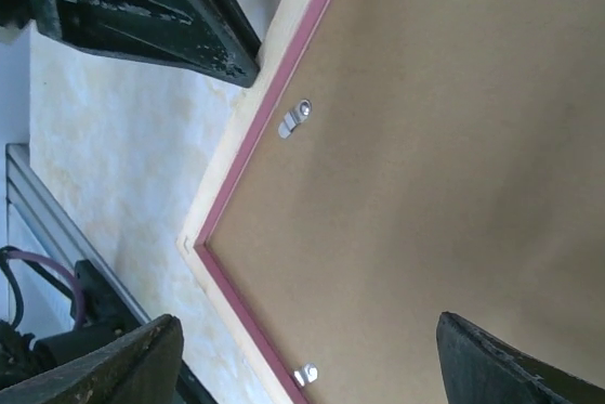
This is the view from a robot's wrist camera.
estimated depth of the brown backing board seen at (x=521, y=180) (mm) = 159
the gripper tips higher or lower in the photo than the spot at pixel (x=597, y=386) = higher
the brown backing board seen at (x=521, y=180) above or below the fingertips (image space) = above
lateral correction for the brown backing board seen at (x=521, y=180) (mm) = 72 to the right
